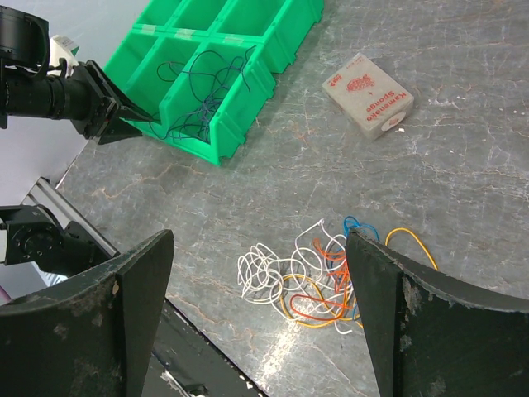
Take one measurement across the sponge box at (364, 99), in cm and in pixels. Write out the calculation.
Actual size ~ 7.1 cm
Edge pixels: (348, 115), (390, 76)
Size in pixels = sqrt((390 - 348)**2 + (115 - 76)**2) = 57 px
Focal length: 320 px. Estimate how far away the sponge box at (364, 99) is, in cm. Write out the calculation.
Distance = focal length * actual size / size in pixels = 320 * 7.1 / 57 = 39.9 cm
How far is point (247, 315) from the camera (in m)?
0.397
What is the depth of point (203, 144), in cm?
48.1
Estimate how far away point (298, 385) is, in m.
0.343
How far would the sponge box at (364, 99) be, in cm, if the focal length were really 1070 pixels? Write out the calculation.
Distance = focal length * actual size / size in pixels = 1070 * 7.1 / 57 = 133.3 cm
